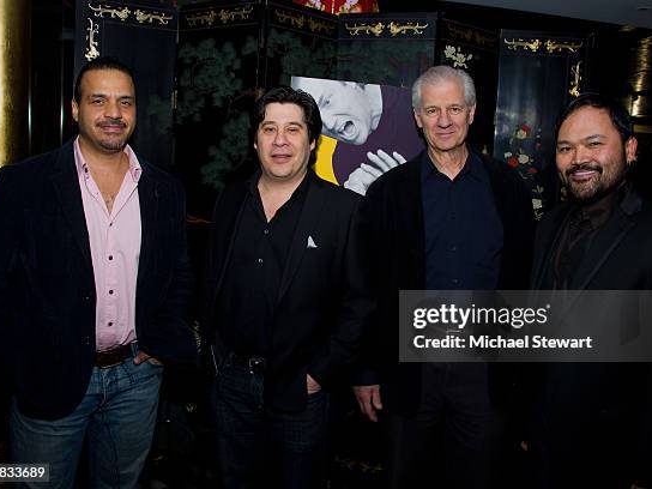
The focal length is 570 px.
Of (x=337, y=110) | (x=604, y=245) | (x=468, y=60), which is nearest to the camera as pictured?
(x=604, y=245)

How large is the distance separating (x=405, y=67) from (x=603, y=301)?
2422mm

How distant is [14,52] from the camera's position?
336 cm

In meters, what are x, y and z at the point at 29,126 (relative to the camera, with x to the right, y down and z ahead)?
(-1.77, -0.71, 3.44)

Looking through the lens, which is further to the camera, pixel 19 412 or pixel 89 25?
pixel 89 25

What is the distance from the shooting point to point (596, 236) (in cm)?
197

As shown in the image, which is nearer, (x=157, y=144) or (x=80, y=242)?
(x=80, y=242)

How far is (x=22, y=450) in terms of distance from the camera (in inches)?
82.5

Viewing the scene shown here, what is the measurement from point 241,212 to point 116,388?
829 millimetres

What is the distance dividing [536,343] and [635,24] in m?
6.21

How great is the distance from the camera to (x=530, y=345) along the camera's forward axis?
7.08ft

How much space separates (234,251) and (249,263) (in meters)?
0.10

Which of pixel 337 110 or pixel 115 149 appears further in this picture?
pixel 337 110

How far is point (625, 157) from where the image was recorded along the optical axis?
2.04 meters

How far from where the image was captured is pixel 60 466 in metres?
2.10

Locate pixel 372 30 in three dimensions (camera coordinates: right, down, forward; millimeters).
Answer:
(312, -1446, 3856)

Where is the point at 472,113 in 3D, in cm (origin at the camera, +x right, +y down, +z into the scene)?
(65, -58, 251)

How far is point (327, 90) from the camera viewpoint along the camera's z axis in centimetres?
332

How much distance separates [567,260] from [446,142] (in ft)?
2.27

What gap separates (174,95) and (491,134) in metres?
2.32

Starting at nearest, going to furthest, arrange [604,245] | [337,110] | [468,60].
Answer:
[604,245] < [337,110] < [468,60]

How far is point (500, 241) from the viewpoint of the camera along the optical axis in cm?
234

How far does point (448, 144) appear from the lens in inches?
93.0
